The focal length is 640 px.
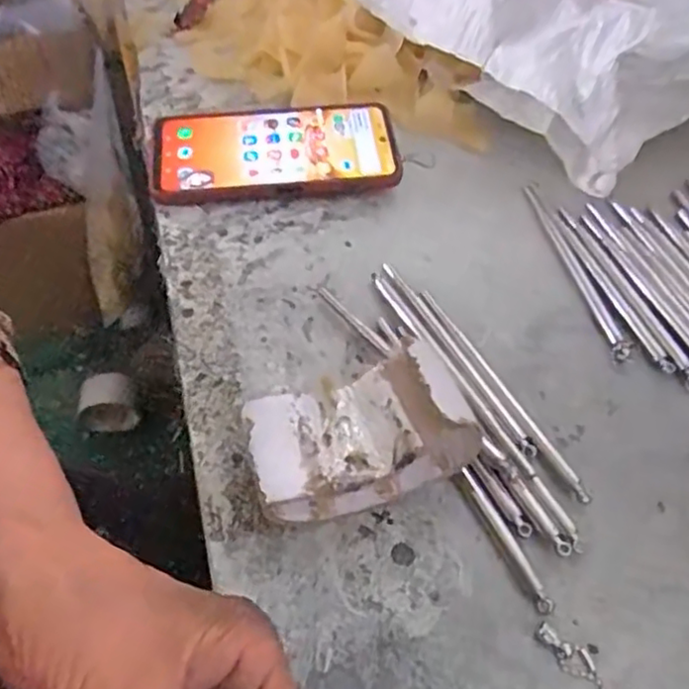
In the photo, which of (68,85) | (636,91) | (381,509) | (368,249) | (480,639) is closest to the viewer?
(480,639)

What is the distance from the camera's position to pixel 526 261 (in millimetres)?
417

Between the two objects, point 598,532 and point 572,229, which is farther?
point 572,229

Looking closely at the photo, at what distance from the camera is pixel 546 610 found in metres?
0.279

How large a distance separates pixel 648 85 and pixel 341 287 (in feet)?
0.887

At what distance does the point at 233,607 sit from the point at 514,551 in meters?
0.136

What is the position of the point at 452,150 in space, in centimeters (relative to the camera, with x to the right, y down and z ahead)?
(8.2, -14.6, 48.6)

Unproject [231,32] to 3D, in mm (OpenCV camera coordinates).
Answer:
(-94, -259, 534)

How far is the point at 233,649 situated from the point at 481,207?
33.6 cm

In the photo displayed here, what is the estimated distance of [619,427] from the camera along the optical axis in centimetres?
34.5

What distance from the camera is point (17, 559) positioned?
20.5 cm

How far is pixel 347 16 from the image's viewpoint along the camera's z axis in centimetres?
52.6

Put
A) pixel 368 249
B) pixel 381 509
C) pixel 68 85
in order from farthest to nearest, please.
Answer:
pixel 68 85 → pixel 368 249 → pixel 381 509

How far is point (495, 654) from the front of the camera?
0.884 ft

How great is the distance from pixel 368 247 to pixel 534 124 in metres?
0.159

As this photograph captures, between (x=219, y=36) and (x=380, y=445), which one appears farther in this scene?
(x=219, y=36)

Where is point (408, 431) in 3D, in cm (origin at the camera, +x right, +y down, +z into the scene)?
(2.7, 3.7, 27.7)

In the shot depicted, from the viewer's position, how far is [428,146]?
1.583 feet

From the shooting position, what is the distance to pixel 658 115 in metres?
0.486

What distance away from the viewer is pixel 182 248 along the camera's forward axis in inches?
15.73

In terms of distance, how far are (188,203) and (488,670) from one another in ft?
1.046

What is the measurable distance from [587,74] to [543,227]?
0.354 feet

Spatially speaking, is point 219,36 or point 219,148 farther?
point 219,36
